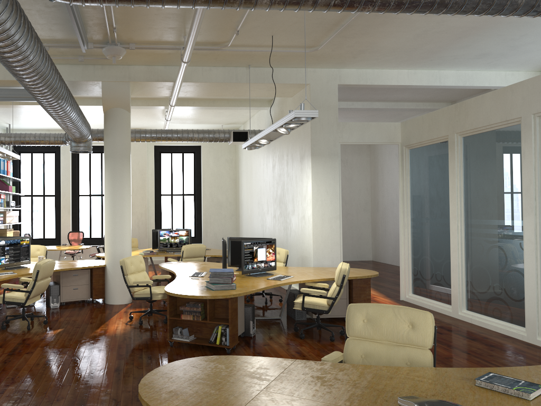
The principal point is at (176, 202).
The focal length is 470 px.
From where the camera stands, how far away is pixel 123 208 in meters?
8.89

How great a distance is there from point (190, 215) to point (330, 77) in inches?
602

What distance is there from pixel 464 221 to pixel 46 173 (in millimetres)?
17368

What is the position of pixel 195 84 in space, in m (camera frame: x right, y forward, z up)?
(0.36, 8.89, 2.24)

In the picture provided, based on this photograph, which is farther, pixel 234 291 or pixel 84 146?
pixel 84 146

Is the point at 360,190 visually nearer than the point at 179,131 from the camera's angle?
No

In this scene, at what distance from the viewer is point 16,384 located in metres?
4.77

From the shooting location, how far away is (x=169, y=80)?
8685 millimetres

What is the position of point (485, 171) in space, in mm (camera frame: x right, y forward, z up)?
(4558, 6926, 473)

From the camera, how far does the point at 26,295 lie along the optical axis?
693 centimetres

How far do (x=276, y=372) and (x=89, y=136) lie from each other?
8428 mm

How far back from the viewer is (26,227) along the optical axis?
20716 millimetres

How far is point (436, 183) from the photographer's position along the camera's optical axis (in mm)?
8081

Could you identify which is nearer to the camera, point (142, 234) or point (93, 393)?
point (93, 393)

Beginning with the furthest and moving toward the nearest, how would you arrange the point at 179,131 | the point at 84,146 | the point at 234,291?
the point at 179,131 > the point at 84,146 > the point at 234,291

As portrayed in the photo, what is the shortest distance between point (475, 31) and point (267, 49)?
311cm

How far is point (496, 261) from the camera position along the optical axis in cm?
671

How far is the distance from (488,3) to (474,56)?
5.32 metres

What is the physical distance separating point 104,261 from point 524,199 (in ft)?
22.0

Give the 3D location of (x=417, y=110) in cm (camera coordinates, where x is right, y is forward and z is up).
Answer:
(619, 1206, 239)

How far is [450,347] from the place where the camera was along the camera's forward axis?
19.3 ft

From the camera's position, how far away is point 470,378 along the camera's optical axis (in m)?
2.77

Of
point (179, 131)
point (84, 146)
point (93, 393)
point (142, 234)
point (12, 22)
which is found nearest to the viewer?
point (12, 22)
